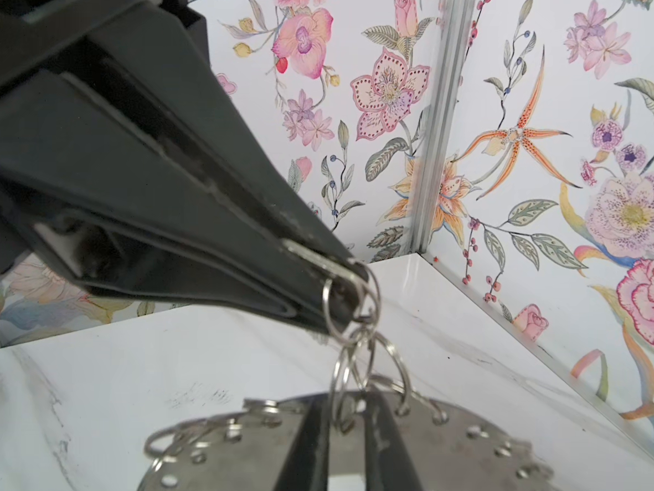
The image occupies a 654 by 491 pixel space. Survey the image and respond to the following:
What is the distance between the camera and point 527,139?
570mm

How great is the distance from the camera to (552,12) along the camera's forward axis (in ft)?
1.626

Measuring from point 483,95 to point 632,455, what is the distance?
0.519 meters

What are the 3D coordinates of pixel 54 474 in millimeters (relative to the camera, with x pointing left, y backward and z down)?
(260, -397, 203)

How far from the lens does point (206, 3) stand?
47.6 cm

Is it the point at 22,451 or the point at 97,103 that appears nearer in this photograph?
the point at 97,103

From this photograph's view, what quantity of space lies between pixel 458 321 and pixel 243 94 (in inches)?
19.02

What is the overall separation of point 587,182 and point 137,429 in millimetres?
638

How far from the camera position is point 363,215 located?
0.754m

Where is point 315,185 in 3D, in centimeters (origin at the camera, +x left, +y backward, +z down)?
(2.0, -67.6, -10.6)

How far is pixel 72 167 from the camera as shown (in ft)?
0.228

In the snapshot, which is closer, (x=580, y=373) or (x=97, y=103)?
(x=97, y=103)

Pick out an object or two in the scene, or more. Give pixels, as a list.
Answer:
- topmost small split ring [331, 301]
- keyring [223, 467]

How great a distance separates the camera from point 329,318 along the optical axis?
0.088 meters

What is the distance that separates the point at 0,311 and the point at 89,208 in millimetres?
640

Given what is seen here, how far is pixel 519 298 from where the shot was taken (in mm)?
637

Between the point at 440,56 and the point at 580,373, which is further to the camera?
the point at 440,56

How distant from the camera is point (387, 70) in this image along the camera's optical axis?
2.059ft
